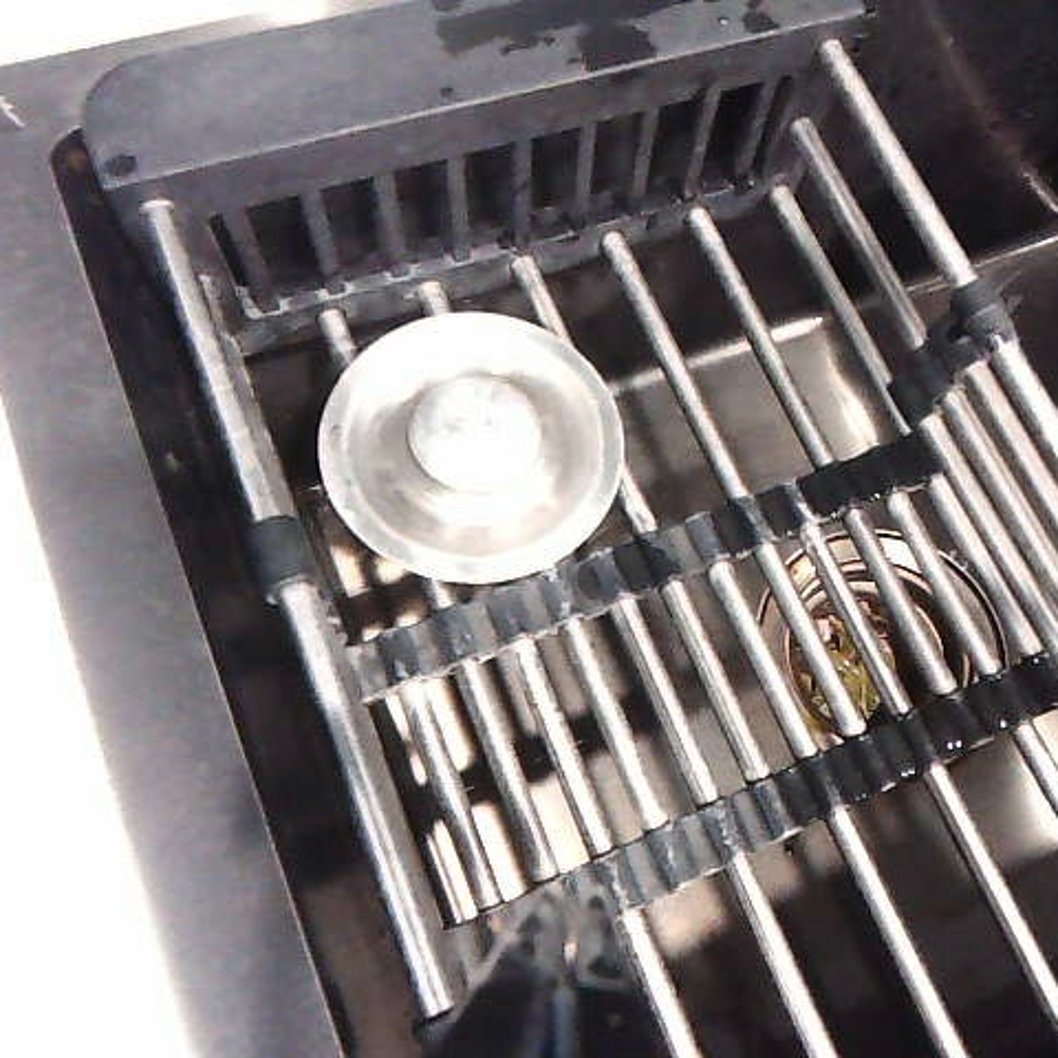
- Would you mind estimating how wide the round metal strainer plug @ x=470, y=446 is in cm?
- 8.7cm
- What's the distance to the round metal strainer plug @ x=470, y=446 from the camera position in cm?
- 28.4cm
